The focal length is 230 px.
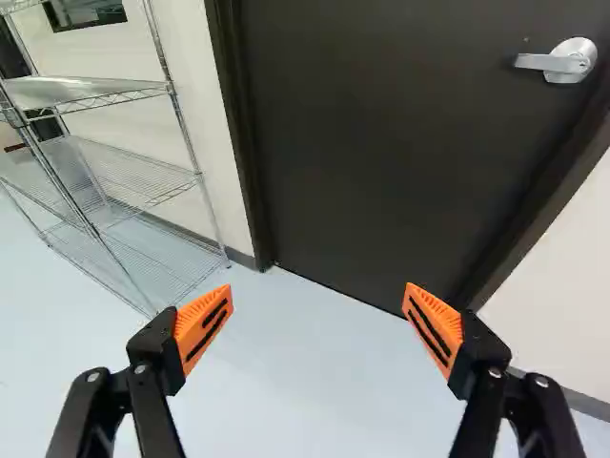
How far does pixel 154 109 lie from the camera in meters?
0.83

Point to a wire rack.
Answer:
(134, 182)

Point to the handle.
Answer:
[562,64]

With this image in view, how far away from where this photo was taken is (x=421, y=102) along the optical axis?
53.9 cm

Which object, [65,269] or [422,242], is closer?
[422,242]

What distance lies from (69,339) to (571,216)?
1.71 meters

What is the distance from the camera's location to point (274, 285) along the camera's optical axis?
113.8 cm

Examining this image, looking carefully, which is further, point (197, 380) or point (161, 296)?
point (161, 296)

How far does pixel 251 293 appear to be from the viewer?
3.613 ft

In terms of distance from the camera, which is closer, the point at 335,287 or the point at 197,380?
the point at 197,380

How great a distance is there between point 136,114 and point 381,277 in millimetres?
1174

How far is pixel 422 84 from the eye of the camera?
0.52 m

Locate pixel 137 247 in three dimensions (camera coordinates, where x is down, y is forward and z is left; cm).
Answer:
(5.2, 131.4, 101.9)

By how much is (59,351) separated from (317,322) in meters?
1.04

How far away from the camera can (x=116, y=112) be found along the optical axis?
0.94 m

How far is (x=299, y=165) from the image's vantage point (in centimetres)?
78.6

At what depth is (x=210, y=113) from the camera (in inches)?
28.84

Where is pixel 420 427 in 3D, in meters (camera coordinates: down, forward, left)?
(0.615, 0.731, -0.349)

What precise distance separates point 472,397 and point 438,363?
4.1cm
